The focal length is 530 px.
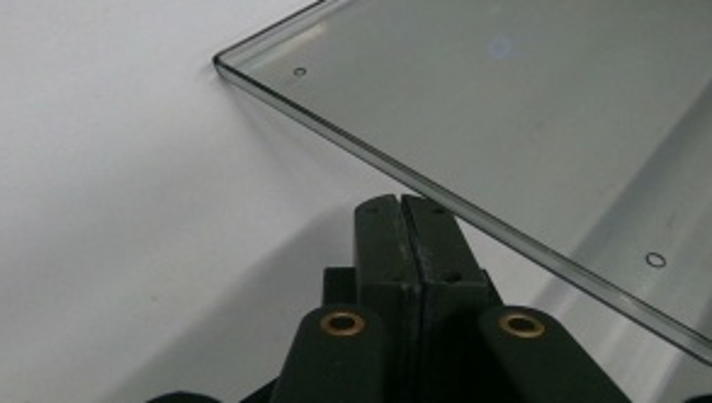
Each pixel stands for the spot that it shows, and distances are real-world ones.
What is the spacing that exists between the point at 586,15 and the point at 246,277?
14.8 cm

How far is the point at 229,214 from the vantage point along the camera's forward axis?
120mm

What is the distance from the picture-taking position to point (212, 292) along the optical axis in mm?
110

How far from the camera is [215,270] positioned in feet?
0.370

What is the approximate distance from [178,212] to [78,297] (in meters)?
0.026

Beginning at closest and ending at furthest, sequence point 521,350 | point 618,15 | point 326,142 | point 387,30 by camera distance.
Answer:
point 521,350 < point 326,142 < point 387,30 < point 618,15

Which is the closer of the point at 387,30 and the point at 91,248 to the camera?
the point at 91,248

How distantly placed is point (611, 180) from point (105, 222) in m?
0.129

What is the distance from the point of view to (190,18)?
0.148m

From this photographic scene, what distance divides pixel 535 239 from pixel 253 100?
7.8cm

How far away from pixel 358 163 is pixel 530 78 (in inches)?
2.62

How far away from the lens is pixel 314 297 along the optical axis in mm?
114

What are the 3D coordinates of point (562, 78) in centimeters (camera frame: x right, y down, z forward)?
(6.4, -3.8, 16.3)

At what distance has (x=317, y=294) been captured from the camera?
0.114m

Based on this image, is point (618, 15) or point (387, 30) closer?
point (387, 30)

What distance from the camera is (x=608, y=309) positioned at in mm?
125

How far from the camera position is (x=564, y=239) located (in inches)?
5.09

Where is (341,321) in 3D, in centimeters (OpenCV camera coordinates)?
(-0.2, 1.6, 6.9)

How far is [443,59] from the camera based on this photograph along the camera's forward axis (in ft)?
0.518

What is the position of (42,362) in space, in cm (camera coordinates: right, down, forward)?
(-5.9, 3.0, 9.8)

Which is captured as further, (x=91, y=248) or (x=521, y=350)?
(x=91, y=248)

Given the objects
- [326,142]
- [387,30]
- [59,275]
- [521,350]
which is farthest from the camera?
[387,30]
